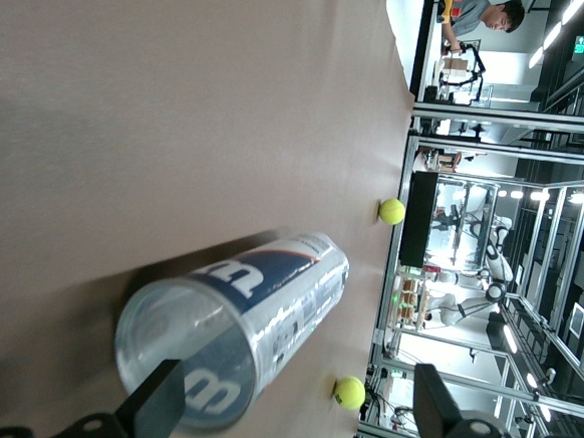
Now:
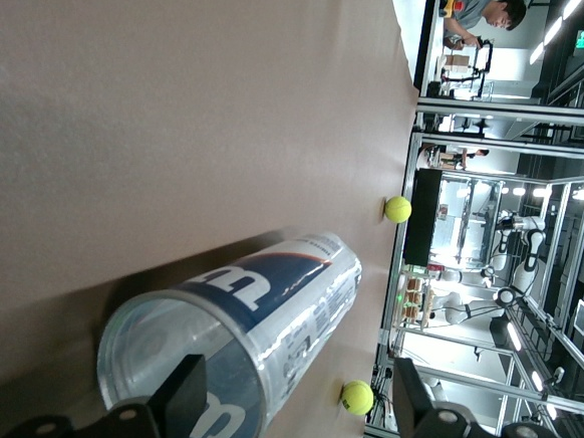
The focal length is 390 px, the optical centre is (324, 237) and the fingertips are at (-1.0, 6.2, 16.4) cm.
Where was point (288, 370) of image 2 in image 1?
[277, 349]
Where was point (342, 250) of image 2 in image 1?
[332, 249]
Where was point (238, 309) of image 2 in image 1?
[235, 296]
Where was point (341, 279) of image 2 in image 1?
[329, 275]
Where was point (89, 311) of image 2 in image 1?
[110, 295]
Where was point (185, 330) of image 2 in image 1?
[188, 315]
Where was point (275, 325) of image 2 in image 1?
[267, 311]
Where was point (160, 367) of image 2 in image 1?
[167, 346]
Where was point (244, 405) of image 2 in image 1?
[239, 381]
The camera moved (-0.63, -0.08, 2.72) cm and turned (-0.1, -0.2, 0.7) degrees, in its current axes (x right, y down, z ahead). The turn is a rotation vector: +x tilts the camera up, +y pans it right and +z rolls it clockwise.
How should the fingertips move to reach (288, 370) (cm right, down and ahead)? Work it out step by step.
In image 1: (277, 349)
Lens distortion: small
Corrected for the turn = (277, 349) rotated by (0.1, 0.2, -0.7) degrees = (280, 349)
Disparity in y = 349 - 370 = -21 px
Pixels from centre = 349 - 237 = 112 px
Depth = (focal length · move down - pixels from centre · move ahead) / disparity = (390 · (-0.08) - 112 · 2.72) / (-21) = (-31.2 - 304.64) / (-21) = -335.84 / (-21) = 16.0 cm
Right of the camera = (x - centre x) · depth / focal length = (288 - 324) · 16.0 / 390 = -1.5 cm
Down from the camera = (y - centre y) · depth / focal length = (370 - 237) · 16.0 / 390 = 5.5 cm
From the fingertips = (right, down, depth) - fingertips = (-1.5, 5.5, 16.0) - (-1.0, 6.2, 16.4) = (-0.5, -0.7, -0.4) cm
Would the fingertips close on that exact spot? yes
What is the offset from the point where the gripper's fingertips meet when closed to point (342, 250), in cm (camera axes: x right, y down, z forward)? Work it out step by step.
In image 1: (332, 249)
Lens distortion: small
Corrected for the turn = (332, 249) rotated by (0.1, 0.2, -0.7) degrees = (334, 248)
Disparity in x = 334 - 342 = -8 px, too small to triangulate
Depth ≈ 28.7 cm
Right of the camera = (x - centre x) · depth / focal length = (342 - 324) · 28.7 / 390 = 1.3 cm
Down from the camera = (y - centre y) · depth / focal length = (250 - 237) · 28.7 / 390 = 1.0 cm
From the fingertips = (right, down, depth) - fingertips = (1.3, 1.0, 28.7) - (-1.0, 6.2, 16.4) = (2.3, -5.2, 12.3) cm
Would the fingertips close on that exact spot? no
